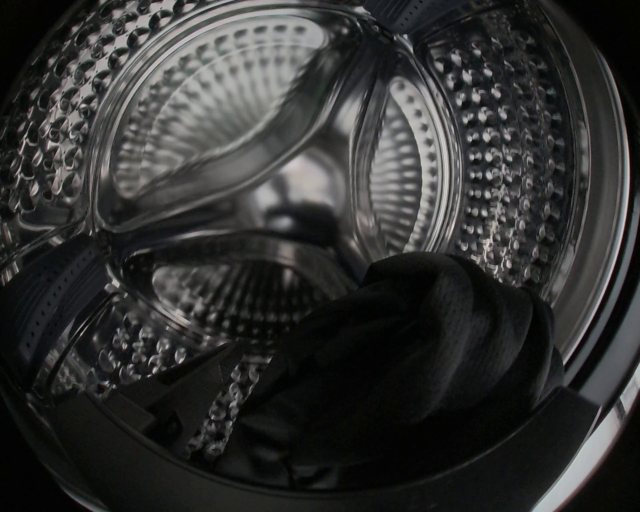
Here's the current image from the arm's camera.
the spot at pixel (x=372, y=122)-the spot at pixel (x=408, y=112) closer to camera: the spot at pixel (x=372, y=122)
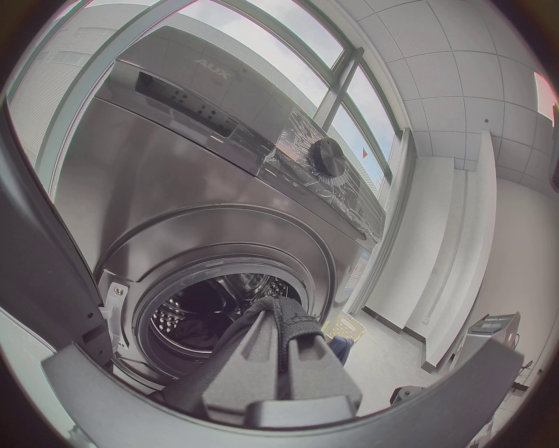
the spot at pixel (x=339, y=177)-the spot at pixel (x=394, y=304) closer to camera: the spot at pixel (x=339, y=177)
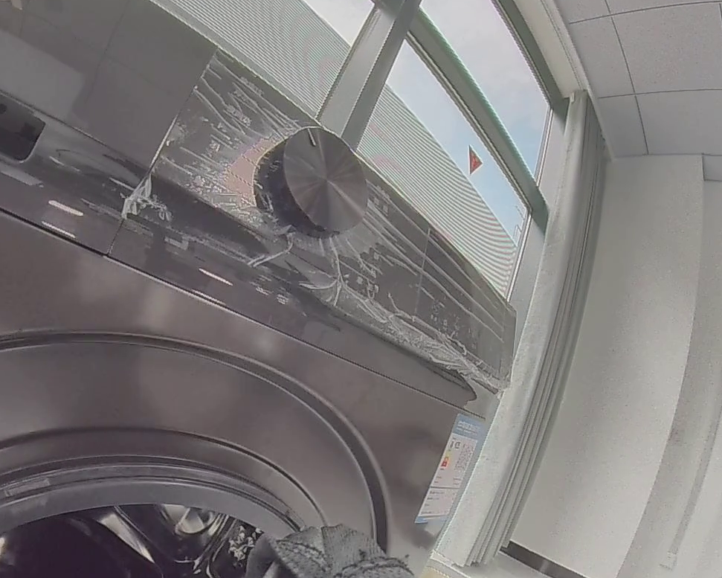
the spot at pixel (x=253, y=454)-the spot at pixel (x=625, y=399) closer to camera: the spot at pixel (x=253, y=454)
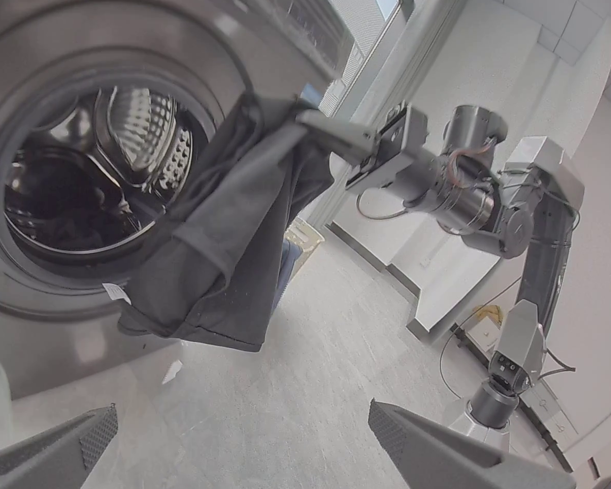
the spot at pixel (x=251, y=65)-the spot at pixel (x=434, y=328) closer to camera: the spot at pixel (x=251, y=65)
